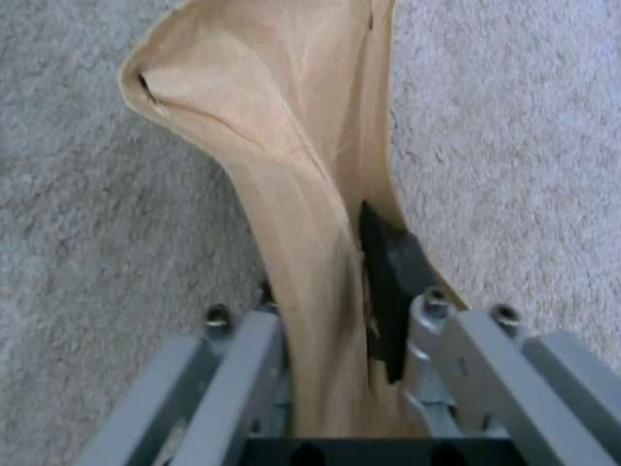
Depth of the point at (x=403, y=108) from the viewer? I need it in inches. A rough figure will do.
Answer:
Roughly 7 in from the viewpoint.
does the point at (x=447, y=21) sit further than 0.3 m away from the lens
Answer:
no
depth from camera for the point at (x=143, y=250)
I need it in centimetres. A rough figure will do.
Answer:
I'd estimate 13 cm.
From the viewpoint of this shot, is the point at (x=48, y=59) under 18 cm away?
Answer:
yes
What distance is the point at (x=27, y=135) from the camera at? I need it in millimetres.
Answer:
Approximately 123 mm.
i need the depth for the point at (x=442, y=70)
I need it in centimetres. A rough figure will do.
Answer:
I'd say 19 cm.
